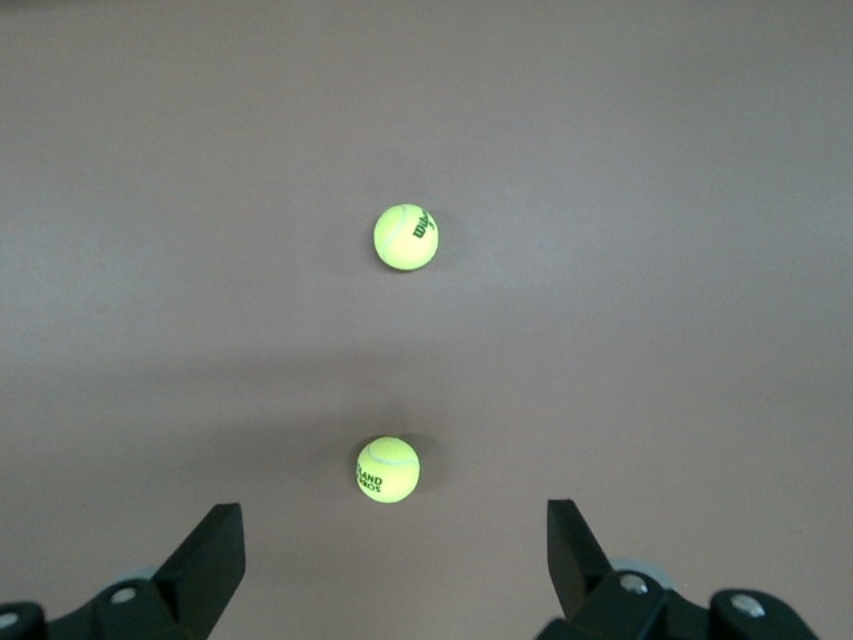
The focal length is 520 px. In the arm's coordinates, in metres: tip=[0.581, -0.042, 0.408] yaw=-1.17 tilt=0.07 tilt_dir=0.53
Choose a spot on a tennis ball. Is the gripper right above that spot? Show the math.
Tennis ball: pixel (389, 466)
Where the gripper would land: (420, 358)
Error right in the picture ≈ -0.031 m
Error up in the picture ≈ -0.105 m
Picture right, in the arm's axes = (cos(yaw), sin(yaw)) = (cos(-1.17), sin(-1.17)) = (0.390, -0.921)
Picture up, in the arm's axes = (-sin(yaw), cos(yaw)) = (0.921, 0.390)
Move = error right × picture right + error up × picture up = -0.031 × (0.390, -0.921) + (-0.105) × (0.921, 0.390) = (-0.109, -0.012) m
Goal = tip + move = (0.581, -0.042) + (-0.109, -0.012) = (0.472, -0.054) m
Length of the move = √((-0.109)² + (-0.012)²) = 0.110 m
Lined up (within 0.02 m)? 0.110 ≥ 0.02, so no
